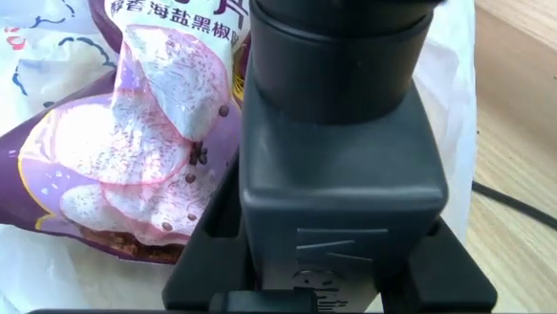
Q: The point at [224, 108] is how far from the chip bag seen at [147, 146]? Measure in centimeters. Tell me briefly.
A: 3.2 cm
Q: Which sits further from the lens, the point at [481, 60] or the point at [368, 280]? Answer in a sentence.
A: The point at [481, 60] is farther.
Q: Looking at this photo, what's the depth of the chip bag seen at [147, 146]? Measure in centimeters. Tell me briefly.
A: Around 11.7 cm.
